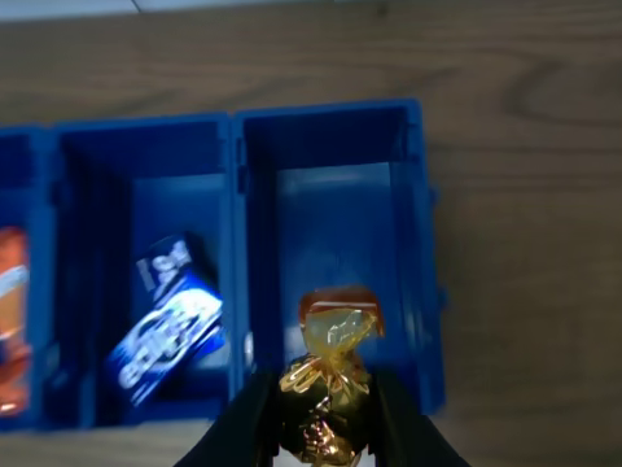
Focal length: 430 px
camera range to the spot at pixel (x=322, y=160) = 11 inches
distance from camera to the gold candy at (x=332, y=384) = 3 inches
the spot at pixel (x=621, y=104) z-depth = 12 inches
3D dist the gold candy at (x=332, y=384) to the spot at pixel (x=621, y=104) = 13 inches
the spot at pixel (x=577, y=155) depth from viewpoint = 11 inches
